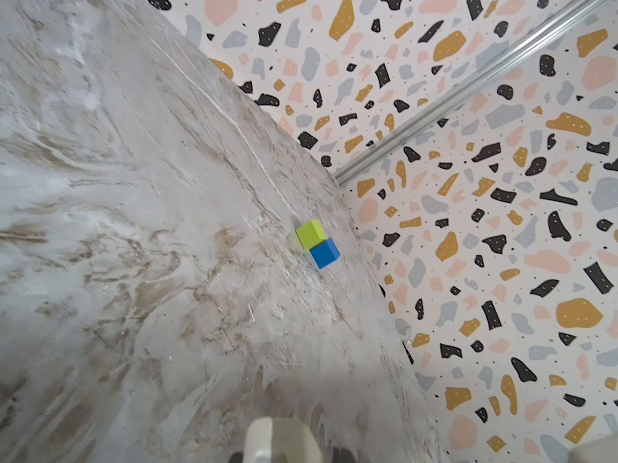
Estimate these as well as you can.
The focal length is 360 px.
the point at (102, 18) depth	36.2 cm
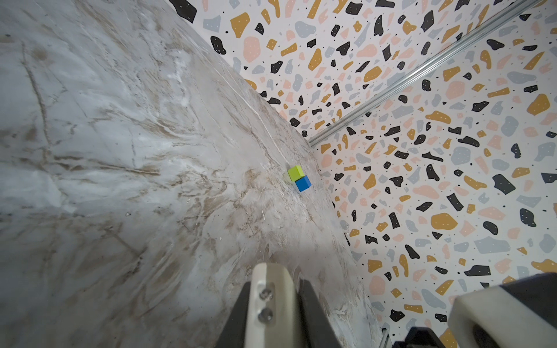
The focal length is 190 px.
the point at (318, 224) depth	54.8 cm
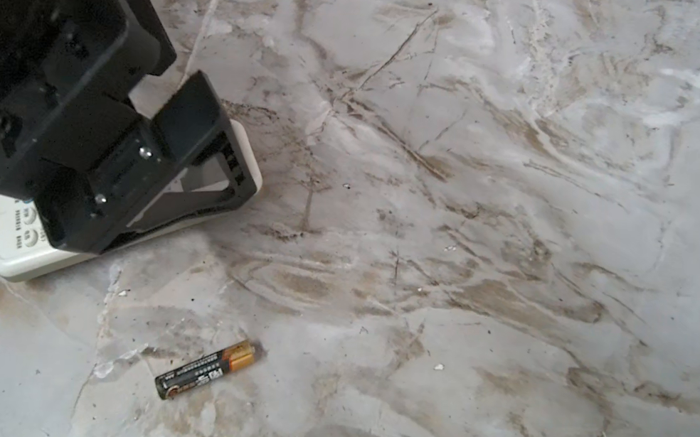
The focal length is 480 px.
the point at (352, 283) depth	23.5 cm
